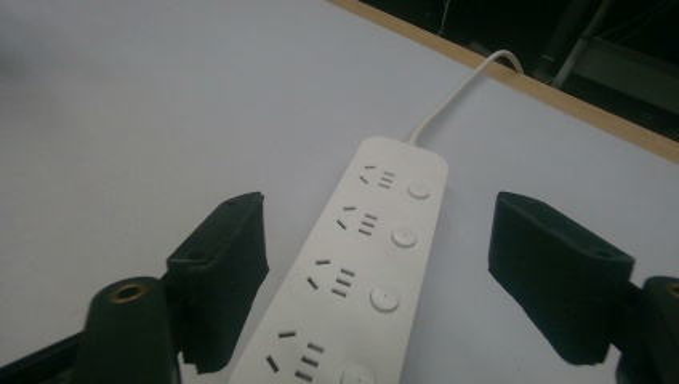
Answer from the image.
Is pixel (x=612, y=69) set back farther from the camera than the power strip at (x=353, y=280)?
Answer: Yep.
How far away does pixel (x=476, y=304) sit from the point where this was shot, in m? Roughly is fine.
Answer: Roughly 0.21 m.
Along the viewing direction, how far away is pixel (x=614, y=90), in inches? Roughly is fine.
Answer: Around 55 in.
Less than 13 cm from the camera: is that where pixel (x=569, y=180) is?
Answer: Nope.
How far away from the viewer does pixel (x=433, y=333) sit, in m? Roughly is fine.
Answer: About 0.20 m from the camera.
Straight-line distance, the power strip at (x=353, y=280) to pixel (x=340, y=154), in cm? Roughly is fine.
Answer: About 14 cm.
